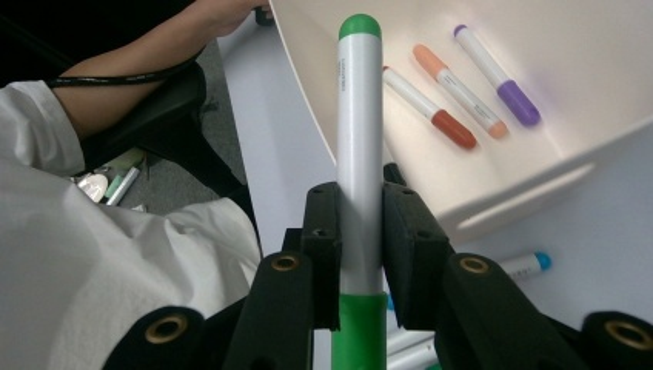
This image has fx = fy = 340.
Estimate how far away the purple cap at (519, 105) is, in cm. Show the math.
Physical size ≈ 4.6 cm
Endpoints: (502, 84), (535, 123)
Apparent size = √((535 - 502)² + (123 - 84)²) = 51 px
Distance = focal length · physical size / apparent size = 340 · 4.6 / 51 = 30.7 cm
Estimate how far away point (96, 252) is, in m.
0.40
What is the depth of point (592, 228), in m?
0.26
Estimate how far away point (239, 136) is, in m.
0.43
